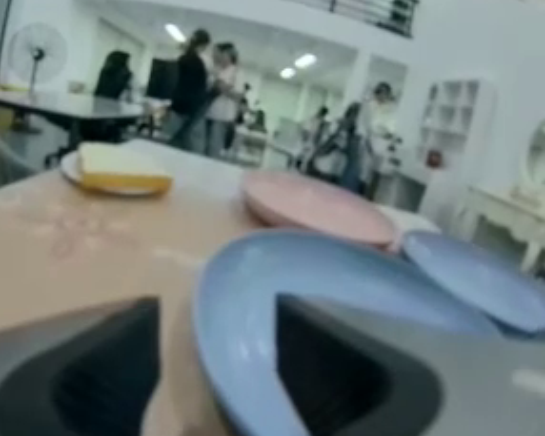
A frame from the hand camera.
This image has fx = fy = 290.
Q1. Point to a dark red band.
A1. not visible

Q2. Estimate the distance between the camera and the surface at (366, 61). In meters, please.
A2. 4.29m

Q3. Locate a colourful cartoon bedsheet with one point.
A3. no colourful cartoon bedsheet visible

Q4. Which would the camera see as farther away: the surface at (195, 118) or the large blue plate at (250, 328)?
A4. the surface at (195, 118)

